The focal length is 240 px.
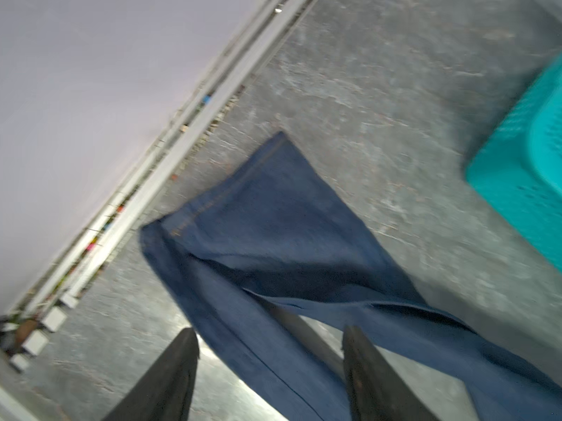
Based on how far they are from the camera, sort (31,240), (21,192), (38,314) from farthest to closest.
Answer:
(38,314), (31,240), (21,192)

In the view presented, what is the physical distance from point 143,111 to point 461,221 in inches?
15.26

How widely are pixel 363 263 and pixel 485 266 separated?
14.6 centimetres

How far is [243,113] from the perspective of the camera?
0.896ft

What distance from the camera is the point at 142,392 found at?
6.1cm

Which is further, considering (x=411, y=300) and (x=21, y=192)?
(x=411, y=300)

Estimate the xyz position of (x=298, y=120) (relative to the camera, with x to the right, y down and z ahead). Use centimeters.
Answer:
(1.9, -9.9, 28.0)

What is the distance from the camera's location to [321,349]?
0.867 feet

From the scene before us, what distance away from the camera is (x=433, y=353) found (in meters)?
0.223

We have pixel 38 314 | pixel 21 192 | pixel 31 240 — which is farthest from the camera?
pixel 38 314

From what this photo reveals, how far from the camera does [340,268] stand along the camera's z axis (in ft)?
0.890

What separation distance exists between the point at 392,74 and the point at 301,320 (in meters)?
0.294

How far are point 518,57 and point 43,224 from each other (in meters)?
0.593

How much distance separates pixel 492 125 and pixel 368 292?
0.256 m

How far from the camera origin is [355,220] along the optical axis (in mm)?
279

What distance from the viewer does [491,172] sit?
249 mm

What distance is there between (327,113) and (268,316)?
224 mm

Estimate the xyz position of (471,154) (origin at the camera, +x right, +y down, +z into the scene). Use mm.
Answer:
(229, -64, 303)

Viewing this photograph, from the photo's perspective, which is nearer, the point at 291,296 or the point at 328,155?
the point at 291,296

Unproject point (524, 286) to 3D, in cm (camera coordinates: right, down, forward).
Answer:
(28.1, 8.2, 29.8)

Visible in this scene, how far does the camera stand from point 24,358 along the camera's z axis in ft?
0.804

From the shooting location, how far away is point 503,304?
0.962ft

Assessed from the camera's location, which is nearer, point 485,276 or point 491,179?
point 491,179
